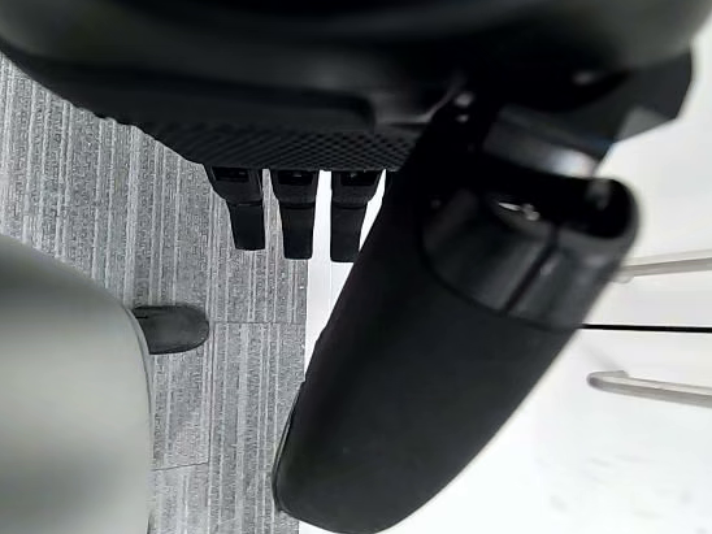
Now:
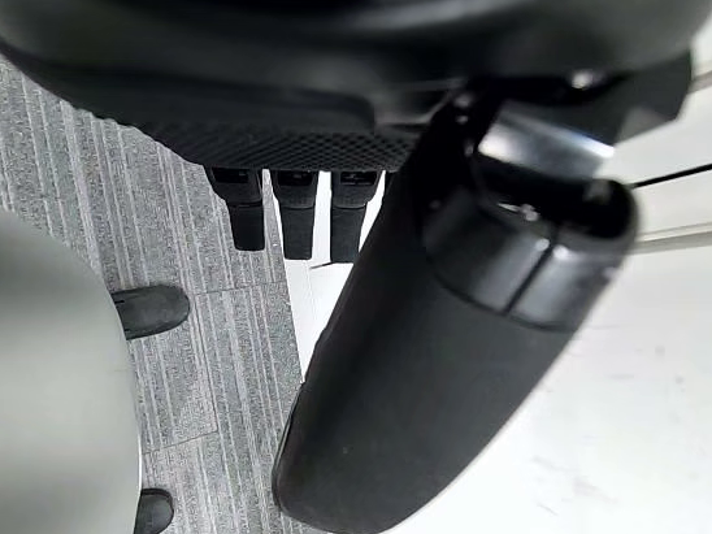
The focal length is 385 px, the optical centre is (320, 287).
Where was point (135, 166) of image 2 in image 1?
[187, 192]
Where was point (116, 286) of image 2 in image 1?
[143, 300]
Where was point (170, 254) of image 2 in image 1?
[201, 278]
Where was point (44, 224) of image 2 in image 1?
[91, 230]
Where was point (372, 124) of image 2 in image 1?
on the gripper
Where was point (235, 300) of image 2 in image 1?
[253, 334]
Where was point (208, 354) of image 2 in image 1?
[216, 382]
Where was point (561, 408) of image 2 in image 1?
[575, 532]
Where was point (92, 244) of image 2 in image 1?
[130, 257]
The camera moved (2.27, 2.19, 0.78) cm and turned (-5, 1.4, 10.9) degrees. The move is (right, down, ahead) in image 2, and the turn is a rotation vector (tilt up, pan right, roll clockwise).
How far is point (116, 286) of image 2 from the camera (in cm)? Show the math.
In image 1: (143, 300)
Lens distortion: small
With the camera's turn undone = (143, 300) rotated by (5, -1.4, -10.9) degrees = (135, 301)
Parallax in x = 135 - 116 = 19 px
Pixels from centre = 135 - 320 = -185 px
Depth = (focal length · move right - pixels from centre · move ahead) / parallax = (385 · 2.27 - (-185) · 0.78) / 19 = (873.95 - (-144.3)) / 19 = 1018.25 / 19 = 53.6 cm
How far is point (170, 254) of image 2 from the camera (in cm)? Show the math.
In image 1: (201, 278)
Lens distortion: small
With the camera's turn undone = (201, 278) rotated by (5, -1.4, -10.9) degrees = (187, 268)
Parallax in x = 187 - 170 = 17 px
Pixels from centre = 187 - 320 = -133 px
Depth = (focal length · move right - pixels from centre · move ahead) / parallax = (385 · 2.27 - (-133) · 0.78) / 17 = (873.95 - (-103.74)) / 17 = 977.69 / 17 = 57.5 cm
